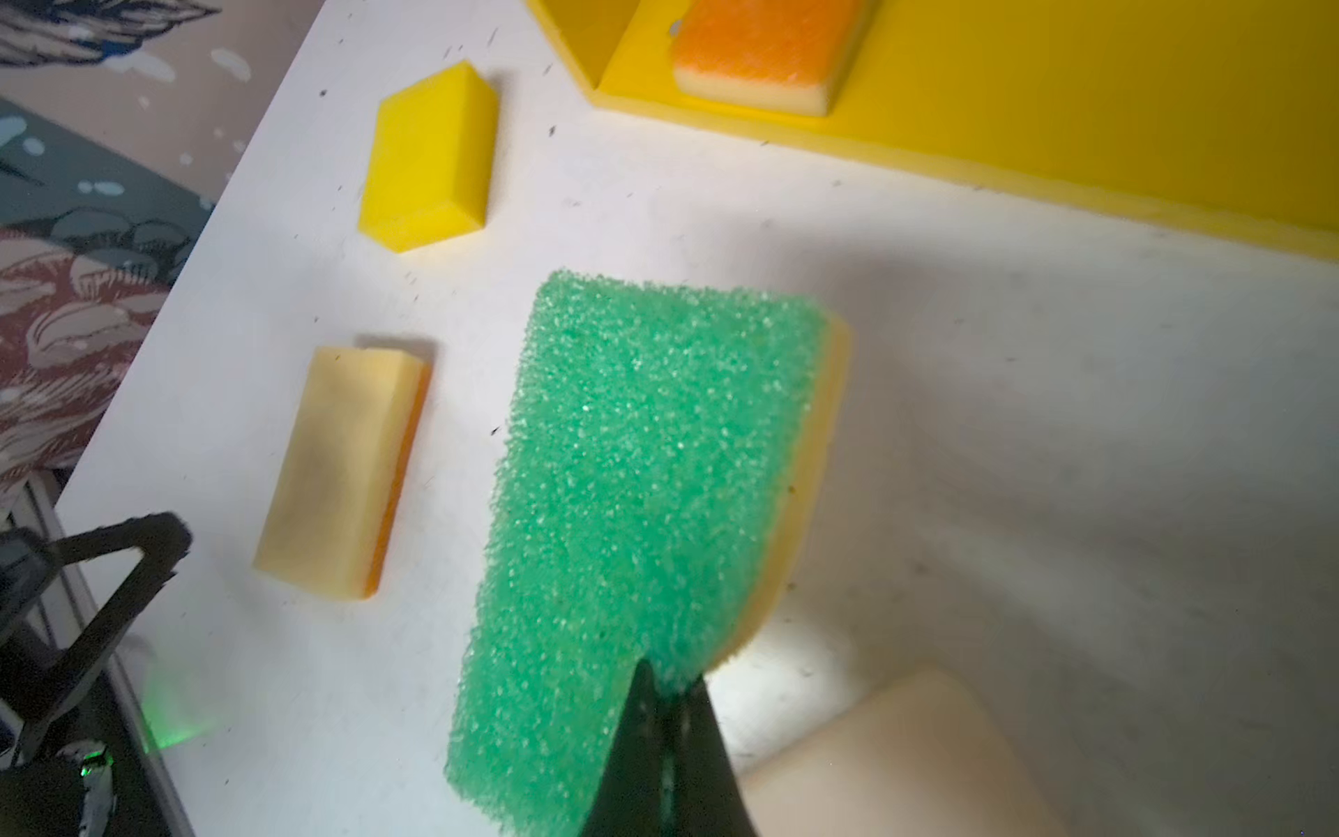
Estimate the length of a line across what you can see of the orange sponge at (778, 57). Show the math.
Actual span ≈ 7.1 cm
Opposite edges: (671, 57), (851, 57)
Span in the image = 851 - 671 = 180 px
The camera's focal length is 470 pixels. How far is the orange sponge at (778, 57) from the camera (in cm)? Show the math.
Depth = focal length * actual span / span in the image = 470 * 7.1 / 180 = 18.5 cm
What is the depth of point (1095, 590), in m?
0.13
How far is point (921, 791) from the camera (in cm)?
12.2
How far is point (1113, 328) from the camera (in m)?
0.14
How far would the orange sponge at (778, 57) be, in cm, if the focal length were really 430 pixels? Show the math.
Depth = focal length * actual span / span in the image = 430 * 7.1 / 180 = 17.0 cm
